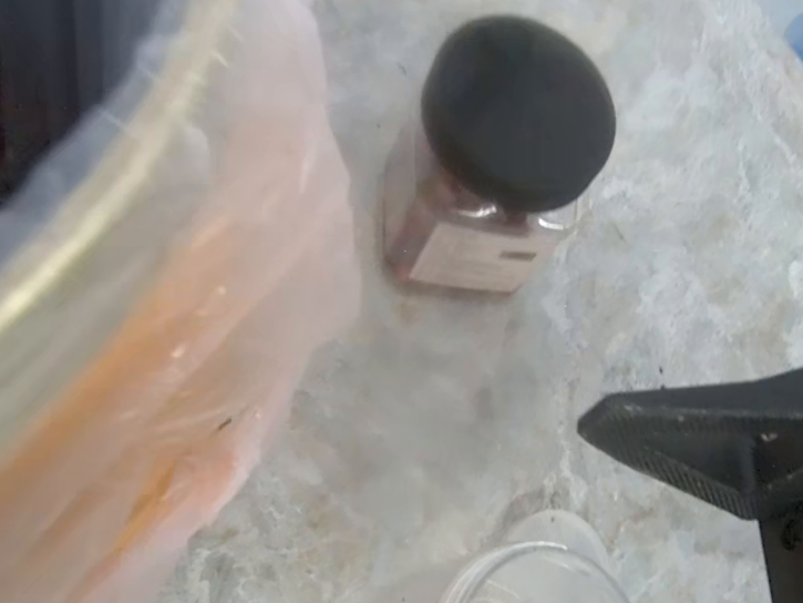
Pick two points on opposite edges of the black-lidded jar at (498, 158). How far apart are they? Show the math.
Physical size ≈ 12.6 cm
Edge pixels: (440, 286), (557, 31)
Size in the image = √((557 - 440)² + (286 - 31)²) = 281 px
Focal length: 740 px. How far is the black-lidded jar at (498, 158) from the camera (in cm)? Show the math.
Depth = focal length × physical size / size in the image = 740 × 12.6 / 281 = 33.2 cm
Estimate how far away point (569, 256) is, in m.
0.433
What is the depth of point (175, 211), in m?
0.100
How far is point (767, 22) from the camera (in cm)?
56.4
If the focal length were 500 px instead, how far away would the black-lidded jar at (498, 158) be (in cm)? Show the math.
Depth = focal length × physical size / size in the image = 500 × 12.6 / 281 = 22.4 cm
